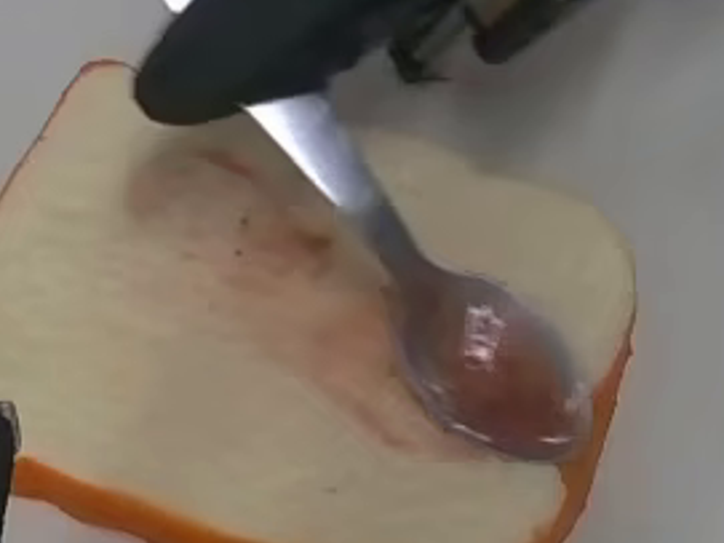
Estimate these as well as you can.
Query: Give me the range from the camera to the spoon at <439, 303>. Use centimeters. Digits only.
Result: 19.5
Query: Verify: the point at <626, 135> has smaller depth from the camera than the point at <220, 322>. Write 1 for yes and 0 for no.
Result: 0
Query: If I'm looking through this camera, how far away is the point at <271, 351>? Use centimeters. Digits only.
Result: 21.2
